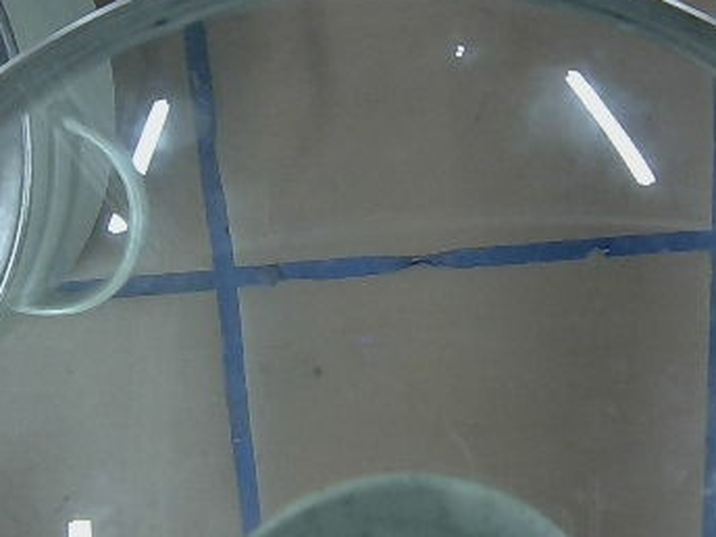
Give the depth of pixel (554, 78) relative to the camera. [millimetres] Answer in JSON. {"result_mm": 435}
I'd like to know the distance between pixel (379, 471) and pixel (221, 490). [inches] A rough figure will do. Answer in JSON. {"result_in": 3}
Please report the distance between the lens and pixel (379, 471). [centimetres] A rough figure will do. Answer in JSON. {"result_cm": 48}
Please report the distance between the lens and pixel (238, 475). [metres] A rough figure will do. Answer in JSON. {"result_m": 0.48}
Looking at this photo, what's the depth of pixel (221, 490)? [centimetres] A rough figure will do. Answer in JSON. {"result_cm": 49}
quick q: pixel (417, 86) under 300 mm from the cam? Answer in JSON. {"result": false}
